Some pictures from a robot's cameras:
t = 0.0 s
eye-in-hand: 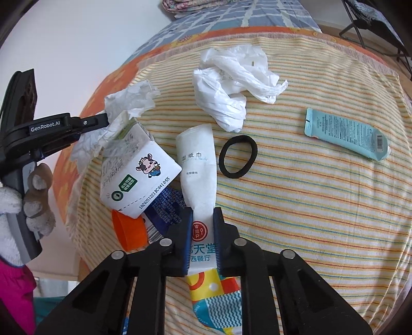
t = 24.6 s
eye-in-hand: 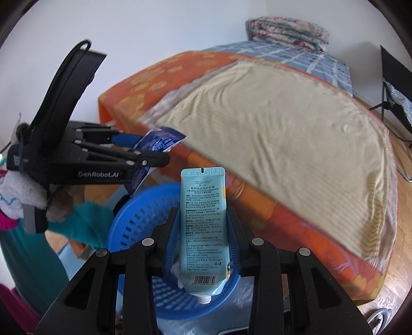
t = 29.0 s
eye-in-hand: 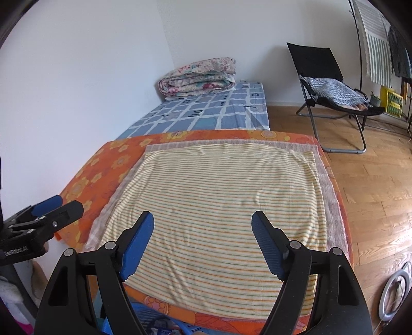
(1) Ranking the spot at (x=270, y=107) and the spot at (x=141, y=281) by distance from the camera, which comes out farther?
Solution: the spot at (x=270, y=107)
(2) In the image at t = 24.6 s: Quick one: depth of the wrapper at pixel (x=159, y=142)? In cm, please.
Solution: 18.1 centimeters
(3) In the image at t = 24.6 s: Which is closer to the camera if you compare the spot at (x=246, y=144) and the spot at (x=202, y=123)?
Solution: the spot at (x=246, y=144)
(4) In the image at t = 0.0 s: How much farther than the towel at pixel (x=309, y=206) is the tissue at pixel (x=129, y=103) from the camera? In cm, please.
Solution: 3.7 centimeters
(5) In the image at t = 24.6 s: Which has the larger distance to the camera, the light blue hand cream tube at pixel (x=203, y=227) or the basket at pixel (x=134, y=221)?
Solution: the basket
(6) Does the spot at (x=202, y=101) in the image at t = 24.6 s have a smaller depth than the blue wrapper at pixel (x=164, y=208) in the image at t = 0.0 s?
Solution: no
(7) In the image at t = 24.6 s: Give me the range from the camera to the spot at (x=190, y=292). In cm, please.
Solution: 8.7 centimeters
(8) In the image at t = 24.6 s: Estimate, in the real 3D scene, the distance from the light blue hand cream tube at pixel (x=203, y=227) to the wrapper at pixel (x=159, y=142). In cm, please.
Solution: 11.6 centimeters
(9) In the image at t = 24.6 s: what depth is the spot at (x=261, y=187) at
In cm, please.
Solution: 21.3 centimeters
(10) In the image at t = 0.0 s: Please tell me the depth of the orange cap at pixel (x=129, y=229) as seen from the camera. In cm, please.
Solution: 12.4 centimeters
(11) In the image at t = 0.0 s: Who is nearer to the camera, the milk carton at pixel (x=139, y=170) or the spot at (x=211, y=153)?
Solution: the milk carton at pixel (x=139, y=170)
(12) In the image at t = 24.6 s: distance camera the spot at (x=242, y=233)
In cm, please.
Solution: 8.3 centimeters
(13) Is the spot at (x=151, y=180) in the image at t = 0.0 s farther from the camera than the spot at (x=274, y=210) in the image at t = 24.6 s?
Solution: no
